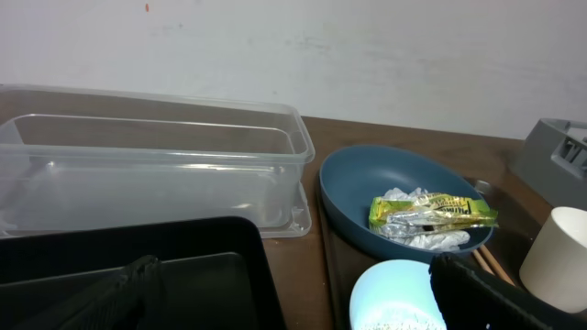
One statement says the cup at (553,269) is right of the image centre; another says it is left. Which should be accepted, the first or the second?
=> The first
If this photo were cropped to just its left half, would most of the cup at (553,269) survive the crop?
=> No
